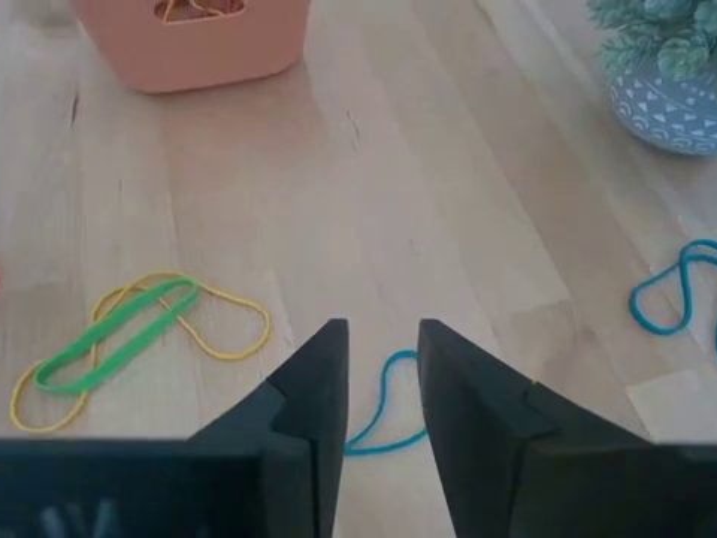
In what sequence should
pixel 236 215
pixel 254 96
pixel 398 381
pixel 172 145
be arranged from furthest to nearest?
1. pixel 254 96
2. pixel 172 145
3. pixel 236 215
4. pixel 398 381

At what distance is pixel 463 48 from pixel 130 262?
0.860 ft

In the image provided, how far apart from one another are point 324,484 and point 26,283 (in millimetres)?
230

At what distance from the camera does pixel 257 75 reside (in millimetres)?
305

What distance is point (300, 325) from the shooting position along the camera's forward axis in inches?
9.16

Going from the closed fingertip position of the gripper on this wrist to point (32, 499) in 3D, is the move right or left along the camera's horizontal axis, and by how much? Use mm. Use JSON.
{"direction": "left", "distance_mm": 30}

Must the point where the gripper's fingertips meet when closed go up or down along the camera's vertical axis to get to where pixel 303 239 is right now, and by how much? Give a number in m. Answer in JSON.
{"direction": "up", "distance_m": 0.034}

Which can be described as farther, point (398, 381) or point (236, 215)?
point (236, 215)

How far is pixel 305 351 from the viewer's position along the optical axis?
0.282 ft

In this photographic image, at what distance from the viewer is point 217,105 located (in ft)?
0.99

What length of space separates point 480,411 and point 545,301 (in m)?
0.19

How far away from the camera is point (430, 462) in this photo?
0.21 meters

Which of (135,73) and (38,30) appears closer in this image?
(135,73)

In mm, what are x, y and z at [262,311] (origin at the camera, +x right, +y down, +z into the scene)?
(-47, 21, 234)

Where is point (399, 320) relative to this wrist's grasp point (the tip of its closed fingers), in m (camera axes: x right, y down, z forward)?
(0.013, 0.006, 0.128)

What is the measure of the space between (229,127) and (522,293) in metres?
0.19

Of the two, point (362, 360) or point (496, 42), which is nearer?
point (362, 360)

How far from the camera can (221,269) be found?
0.24 meters

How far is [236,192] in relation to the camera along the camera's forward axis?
10.59 inches

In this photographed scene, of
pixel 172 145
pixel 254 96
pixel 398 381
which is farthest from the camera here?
pixel 254 96

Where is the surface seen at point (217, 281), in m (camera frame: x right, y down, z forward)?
(-0.071, 0.006, 0.241)

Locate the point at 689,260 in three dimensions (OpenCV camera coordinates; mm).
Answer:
(177, -4, 266)

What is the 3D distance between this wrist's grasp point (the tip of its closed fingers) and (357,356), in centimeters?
12.0

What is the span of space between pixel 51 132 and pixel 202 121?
89 millimetres

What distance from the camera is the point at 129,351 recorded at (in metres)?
0.22

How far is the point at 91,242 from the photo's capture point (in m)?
0.25

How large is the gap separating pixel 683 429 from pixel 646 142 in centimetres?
17.7
